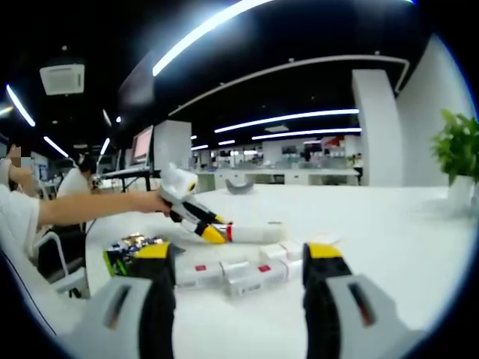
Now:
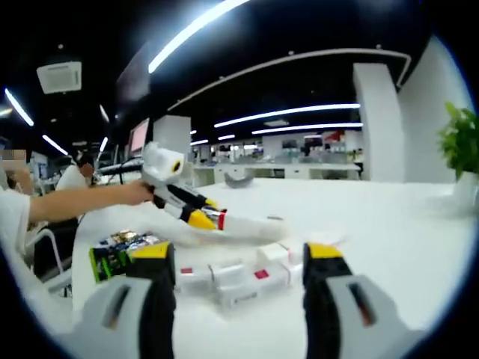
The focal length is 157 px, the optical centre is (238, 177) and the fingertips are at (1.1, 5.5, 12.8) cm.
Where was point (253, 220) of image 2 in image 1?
[255, 226]
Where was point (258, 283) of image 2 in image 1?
[261, 276]
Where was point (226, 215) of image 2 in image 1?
[232, 227]
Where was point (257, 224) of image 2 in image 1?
[260, 229]
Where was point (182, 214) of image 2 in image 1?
[196, 229]
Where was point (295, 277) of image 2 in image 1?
[292, 272]
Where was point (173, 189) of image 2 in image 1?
[188, 206]
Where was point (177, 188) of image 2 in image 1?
[191, 205]
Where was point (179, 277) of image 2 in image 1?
[193, 274]
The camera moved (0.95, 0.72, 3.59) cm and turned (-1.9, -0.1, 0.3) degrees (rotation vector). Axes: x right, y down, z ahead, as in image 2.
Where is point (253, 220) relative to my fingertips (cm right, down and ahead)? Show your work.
Match in image 1: (255, 226)
Lens distortion: small
Without the rotation = (255, 226) rotated by (1.9, 0.1, -0.3) degrees = (255, 220)
Disparity in x = 255 - 253 = 2 px, too small to triangulate
Estimated depth ≈ 28.0 cm
Right of the camera ≈ 2.6 cm
Down from the camera ≈ 7.8 cm
From the fingertips = (right, down, depth) - fingertips = (2.6, 7.8, 28.0) - (1.1, 5.5, 12.8) = (1.5, 2.3, 15.2) cm
Between the fingers? no
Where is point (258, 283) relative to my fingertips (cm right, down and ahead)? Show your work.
Match in image 1: (261, 276)
Lens distortion: too large to triangulate
Estimated depth ≈ 13.5 cm
Right of the camera ≈ 2.1 cm
Down from the camera ≈ 11.0 cm
From the fingertips = (right, down, depth) - fingertips = (2.1, 11.0, 13.5) - (1.1, 5.5, 12.8) = (1.0, 5.5, 0.7) cm
Between the fingers? no
